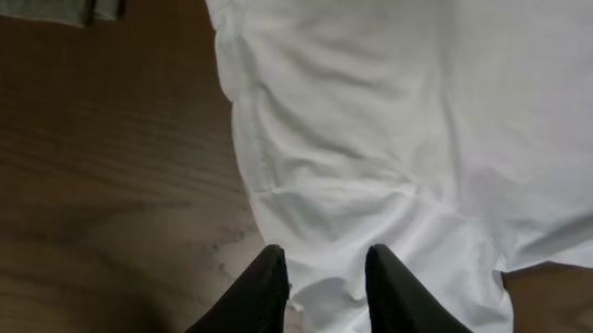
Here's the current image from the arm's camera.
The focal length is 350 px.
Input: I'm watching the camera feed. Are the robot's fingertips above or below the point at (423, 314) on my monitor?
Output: above
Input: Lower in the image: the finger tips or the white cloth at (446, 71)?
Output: the finger tips
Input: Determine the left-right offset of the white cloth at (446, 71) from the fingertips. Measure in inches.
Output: right by 3.2
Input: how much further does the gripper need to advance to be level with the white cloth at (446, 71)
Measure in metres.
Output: 0.165
